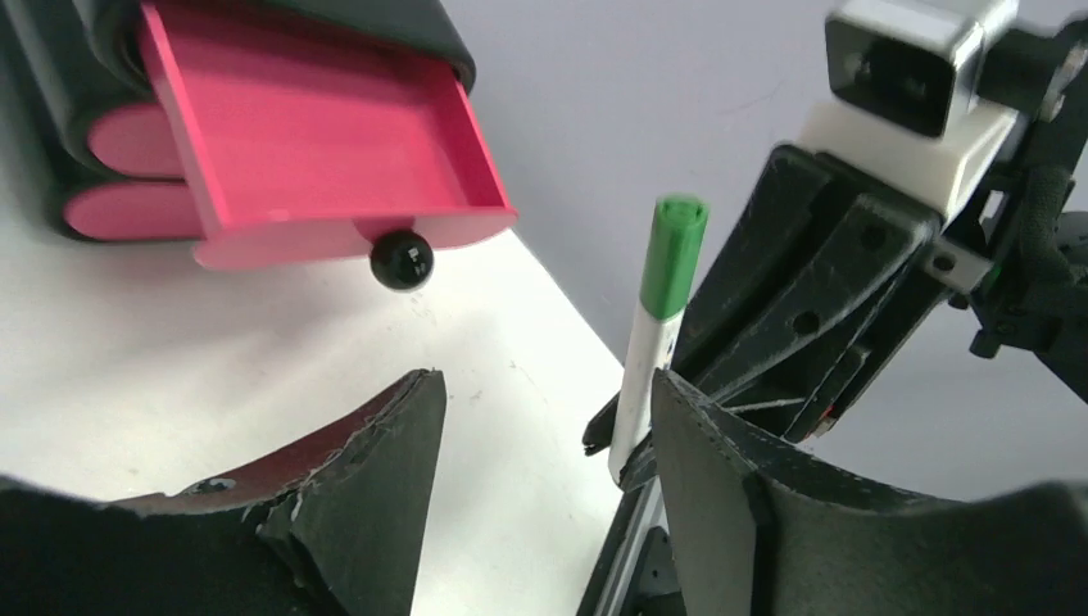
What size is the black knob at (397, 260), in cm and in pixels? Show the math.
Real size ~ 2.9 cm
Edges: (371, 260), (433, 260)
Size in pixels = 433 - 371 = 62 px
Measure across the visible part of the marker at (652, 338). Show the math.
Real size ~ 1.3 cm
Edges: (630, 334), (674, 343)
Size in pixels = sqrt((674 - 630)**2 + (343 - 334)**2) = 45 px
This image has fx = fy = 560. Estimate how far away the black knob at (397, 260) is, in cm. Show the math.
Depth = focal length * real size / size in pixels = 560 * 2.9 / 62 = 26.2 cm
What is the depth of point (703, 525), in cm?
9.7
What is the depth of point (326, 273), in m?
0.399
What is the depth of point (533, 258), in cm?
59.9
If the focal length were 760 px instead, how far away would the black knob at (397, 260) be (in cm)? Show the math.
Depth = focal length * real size / size in pixels = 760 * 2.9 / 62 = 35.5 cm
